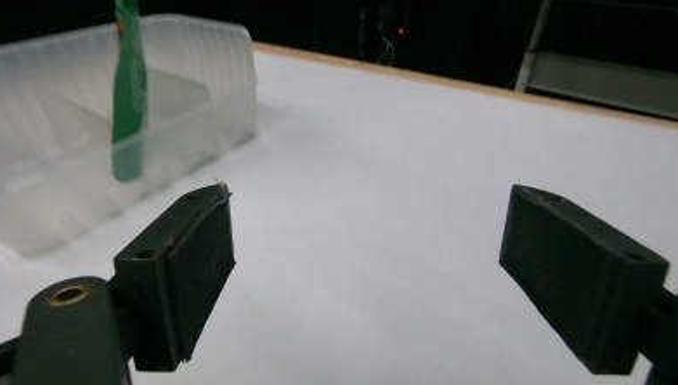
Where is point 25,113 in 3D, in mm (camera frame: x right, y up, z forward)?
(-258, 65, 304)

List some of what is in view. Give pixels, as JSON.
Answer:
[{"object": "tray", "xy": [80, 148]}, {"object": "bag", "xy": [129, 80]}]

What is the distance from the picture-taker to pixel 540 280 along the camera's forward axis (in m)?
0.087

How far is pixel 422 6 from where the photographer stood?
6.146 ft

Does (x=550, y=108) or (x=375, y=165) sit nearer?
(x=375, y=165)

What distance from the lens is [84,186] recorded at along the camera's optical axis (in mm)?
239

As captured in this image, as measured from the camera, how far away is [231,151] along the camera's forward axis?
1.112ft

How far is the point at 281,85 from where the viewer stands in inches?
18.32

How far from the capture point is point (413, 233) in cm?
25.7

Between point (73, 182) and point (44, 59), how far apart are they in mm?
150

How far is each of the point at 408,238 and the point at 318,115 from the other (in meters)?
0.196

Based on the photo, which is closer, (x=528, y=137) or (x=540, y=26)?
(x=528, y=137)

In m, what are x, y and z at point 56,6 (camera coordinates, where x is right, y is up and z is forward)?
(-0.806, 0.532, 1.055)

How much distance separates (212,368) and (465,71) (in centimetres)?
176.9

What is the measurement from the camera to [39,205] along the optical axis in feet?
0.728

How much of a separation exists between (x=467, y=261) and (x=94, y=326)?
0.714 feet

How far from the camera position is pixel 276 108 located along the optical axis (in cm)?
41.2

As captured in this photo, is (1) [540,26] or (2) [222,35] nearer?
(2) [222,35]
